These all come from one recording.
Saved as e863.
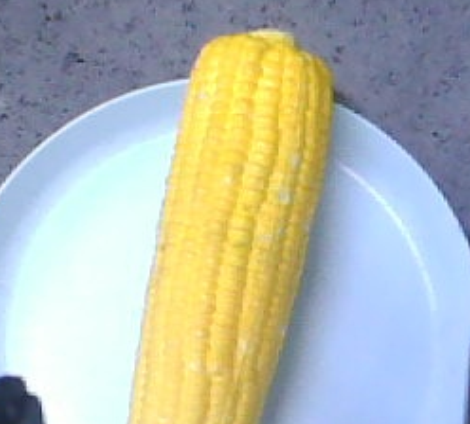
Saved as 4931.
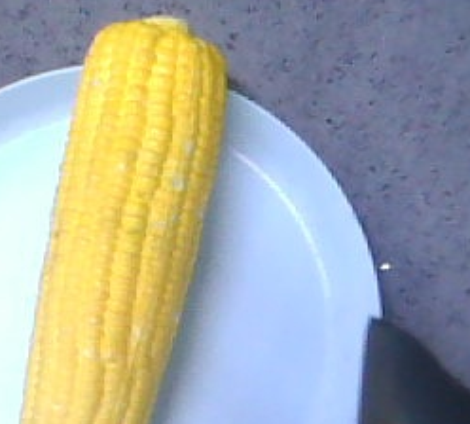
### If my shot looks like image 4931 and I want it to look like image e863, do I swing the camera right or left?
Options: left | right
left

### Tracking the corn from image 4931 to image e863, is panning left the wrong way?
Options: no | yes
yes

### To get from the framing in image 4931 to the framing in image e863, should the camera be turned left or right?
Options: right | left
left

